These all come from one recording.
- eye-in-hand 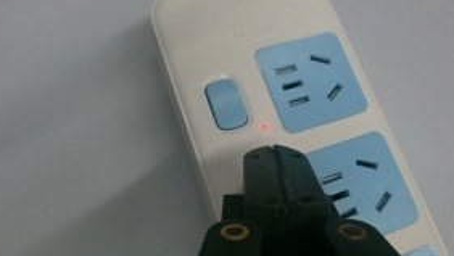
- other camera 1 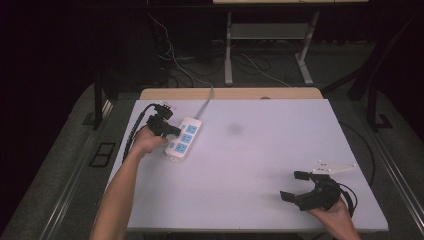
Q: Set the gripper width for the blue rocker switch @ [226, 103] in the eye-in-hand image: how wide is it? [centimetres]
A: roughly 1 cm
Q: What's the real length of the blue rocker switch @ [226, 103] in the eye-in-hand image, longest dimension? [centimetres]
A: I'd put the blue rocker switch @ [226, 103] in the eye-in-hand image at 2 cm.
